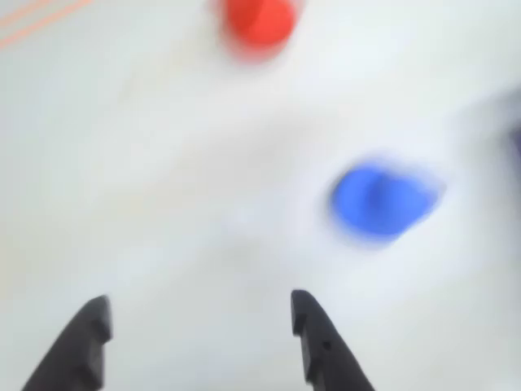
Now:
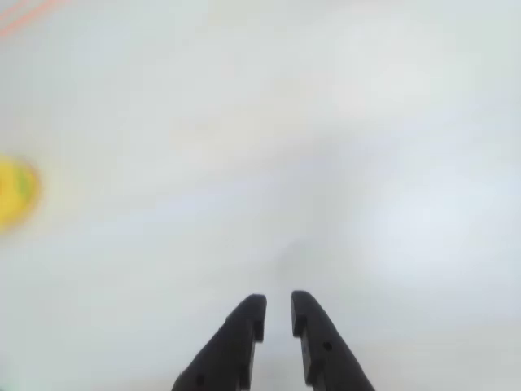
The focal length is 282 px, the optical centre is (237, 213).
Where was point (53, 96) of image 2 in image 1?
out of view
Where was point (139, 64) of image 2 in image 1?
[61, 150]
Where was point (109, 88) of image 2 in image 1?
[31, 173]
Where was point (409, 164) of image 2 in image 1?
[290, 251]
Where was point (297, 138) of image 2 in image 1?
[209, 229]
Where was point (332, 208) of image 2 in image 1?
[238, 289]
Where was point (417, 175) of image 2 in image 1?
[295, 260]
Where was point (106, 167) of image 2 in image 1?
[33, 256]
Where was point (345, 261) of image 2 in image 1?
[249, 333]
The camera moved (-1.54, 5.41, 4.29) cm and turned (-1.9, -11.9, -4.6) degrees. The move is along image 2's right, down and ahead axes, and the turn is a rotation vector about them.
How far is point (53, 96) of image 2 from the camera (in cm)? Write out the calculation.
Match in image 1: out of view, so can't triangulate
Depth: about 28.1 cm
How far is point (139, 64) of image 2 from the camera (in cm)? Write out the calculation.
Match in image 1: (61, 150)
Lens distortion: small
With the camera's turn undone = (61, 150) rotated by (1.9, 11.9, 4.6) degrees = (138, 136)
Shift in y = 136 - 64 = 72 px
Pixels from centre = 136 - 213 = -77 px
Depth = (focal length * move down - pixels from centre * move ahead) / shift = (282 * 5.41 - (-77) * 4.29) / 72 = (1525.62 - (-330.33)) / 72 = 1855.95 / 72 = 25.8 cm
